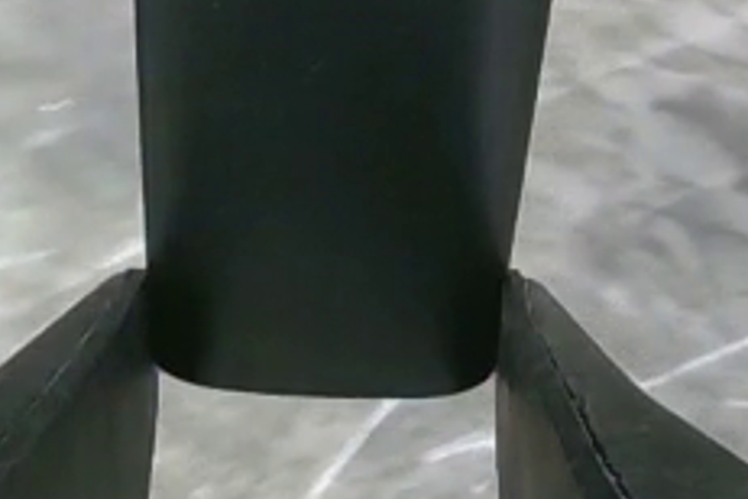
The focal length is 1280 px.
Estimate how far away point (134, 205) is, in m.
0.326
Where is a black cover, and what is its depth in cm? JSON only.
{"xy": [338, 30], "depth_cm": 12.2}
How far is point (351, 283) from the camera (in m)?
0.136
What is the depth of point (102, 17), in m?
0.316
